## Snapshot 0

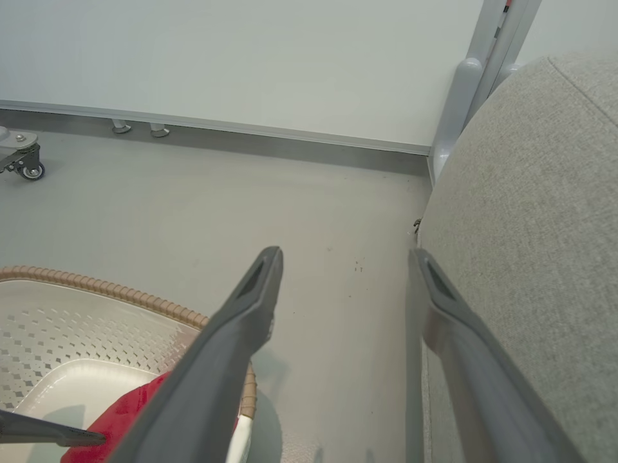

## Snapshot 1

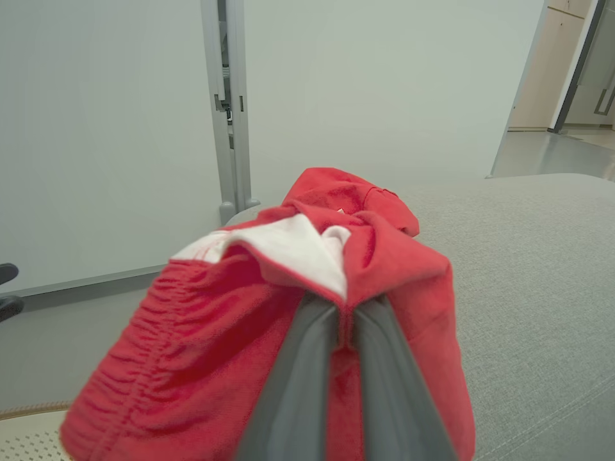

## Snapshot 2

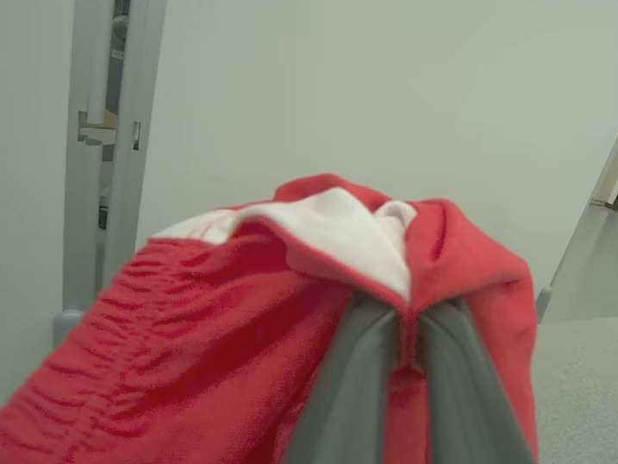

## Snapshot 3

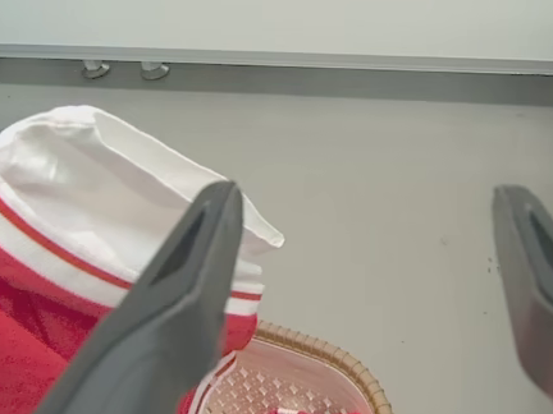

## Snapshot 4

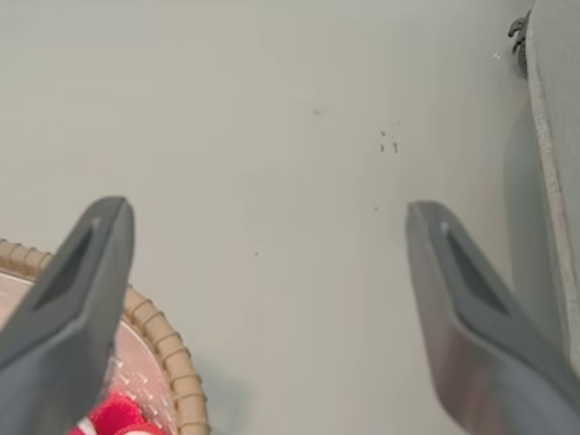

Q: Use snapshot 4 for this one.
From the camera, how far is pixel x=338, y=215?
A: It's about 430 mm away.
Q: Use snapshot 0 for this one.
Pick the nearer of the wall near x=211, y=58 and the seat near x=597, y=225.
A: The seat is nearer.
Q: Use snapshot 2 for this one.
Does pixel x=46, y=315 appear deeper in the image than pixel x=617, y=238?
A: No.
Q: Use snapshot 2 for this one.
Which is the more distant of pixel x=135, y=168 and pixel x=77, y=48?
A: Pixel x=135, y=168.
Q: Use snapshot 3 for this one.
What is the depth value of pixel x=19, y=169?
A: Close to 222 mm.
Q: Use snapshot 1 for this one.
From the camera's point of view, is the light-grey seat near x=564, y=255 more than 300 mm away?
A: Yes.
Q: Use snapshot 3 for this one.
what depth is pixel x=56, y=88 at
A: It's 895 mm away.
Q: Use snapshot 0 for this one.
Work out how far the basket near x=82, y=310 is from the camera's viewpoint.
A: Estimated at 304 mm.
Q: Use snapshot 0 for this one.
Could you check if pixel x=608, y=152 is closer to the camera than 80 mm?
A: No.
